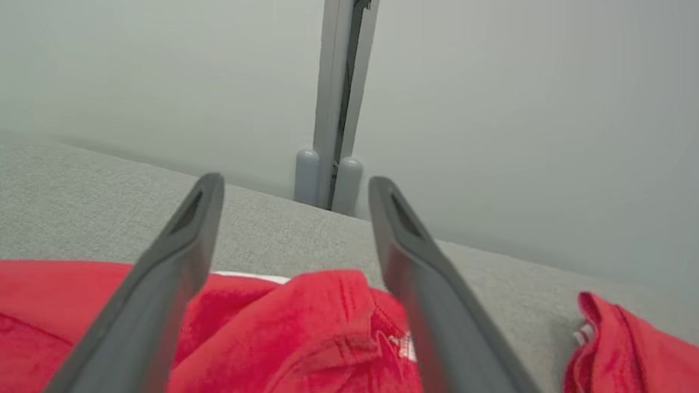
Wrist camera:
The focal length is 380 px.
Depth of the spot at (632, 180) from the viewer in centimeters? Tell me briefly.
Somewhere near 52.0 cm.

Depth of the spot at (542, 52) from the viewer in centimeters? Tell me briefly.
Somewhere near 44.3 cm.

Depth of the spot at (134, 31) from the viewer in centimeters? Tell me briefly.
Somewhere near 52.8 cm.

Depth of the spot at (9, 232) from the viewer in centimeters? Tell me briefly.
Somewhere near 24.8 cm.

